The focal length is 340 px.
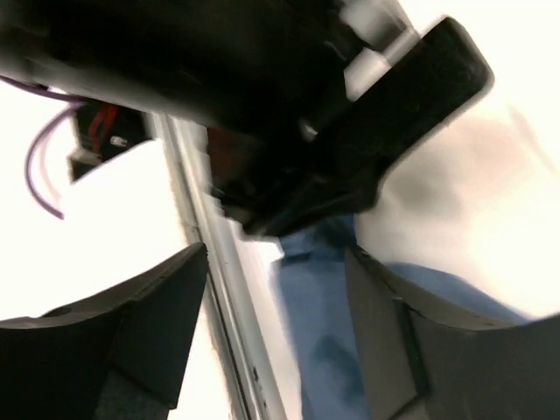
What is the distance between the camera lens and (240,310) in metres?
0.324

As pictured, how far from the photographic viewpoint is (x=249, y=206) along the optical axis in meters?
0.147

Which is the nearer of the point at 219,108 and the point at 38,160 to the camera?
the point at 219,108

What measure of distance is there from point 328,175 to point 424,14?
0.804 feet

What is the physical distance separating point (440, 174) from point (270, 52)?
21.7cm

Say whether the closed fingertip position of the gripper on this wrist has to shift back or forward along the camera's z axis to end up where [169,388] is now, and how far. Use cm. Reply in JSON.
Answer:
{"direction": "back", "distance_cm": 4.6}

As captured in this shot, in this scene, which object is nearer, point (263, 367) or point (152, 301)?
point (152, 301)

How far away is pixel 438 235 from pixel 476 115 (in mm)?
99

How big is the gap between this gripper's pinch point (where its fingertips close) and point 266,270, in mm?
175

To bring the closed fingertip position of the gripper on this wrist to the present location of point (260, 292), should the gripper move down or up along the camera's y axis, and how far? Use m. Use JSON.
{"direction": "down", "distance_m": 0.058}

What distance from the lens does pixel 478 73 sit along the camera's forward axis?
0.095 meters

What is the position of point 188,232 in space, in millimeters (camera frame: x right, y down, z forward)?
(-96, 23, 345)

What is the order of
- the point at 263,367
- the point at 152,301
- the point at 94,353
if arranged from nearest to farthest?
the point at 94,353 < the point at 152,301 < the point at 263,367

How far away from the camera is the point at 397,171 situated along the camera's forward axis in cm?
28.5

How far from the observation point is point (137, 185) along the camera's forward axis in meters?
0.367

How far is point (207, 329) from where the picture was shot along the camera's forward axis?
0.323 meters

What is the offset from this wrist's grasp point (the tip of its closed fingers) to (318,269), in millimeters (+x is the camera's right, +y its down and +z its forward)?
(32, 29, 121)

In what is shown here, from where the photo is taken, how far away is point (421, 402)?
6.8 centimetres

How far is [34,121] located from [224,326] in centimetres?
37.7

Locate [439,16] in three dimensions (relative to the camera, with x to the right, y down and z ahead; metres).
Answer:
(0.131, -0.163, 0.285)

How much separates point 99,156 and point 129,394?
0.391m

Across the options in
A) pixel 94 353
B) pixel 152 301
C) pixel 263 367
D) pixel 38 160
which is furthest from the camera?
pixel 38 160

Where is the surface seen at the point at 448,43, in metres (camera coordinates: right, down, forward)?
(0.044, -0.045, 0.092)

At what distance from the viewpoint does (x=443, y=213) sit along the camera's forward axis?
0.876 ft

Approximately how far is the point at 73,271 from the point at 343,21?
0.418 metres

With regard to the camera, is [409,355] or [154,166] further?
[154,166]

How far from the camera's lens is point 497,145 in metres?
0.258
